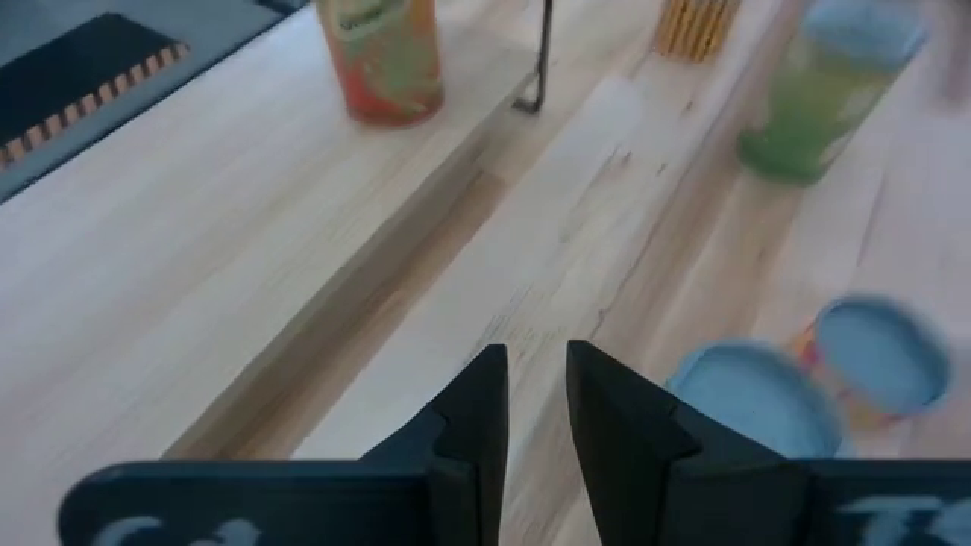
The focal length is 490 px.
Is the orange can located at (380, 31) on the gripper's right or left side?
left
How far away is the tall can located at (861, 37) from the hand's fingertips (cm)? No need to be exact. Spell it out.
thirty-one centimetres
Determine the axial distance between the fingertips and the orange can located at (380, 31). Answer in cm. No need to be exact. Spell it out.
twenty centimetres
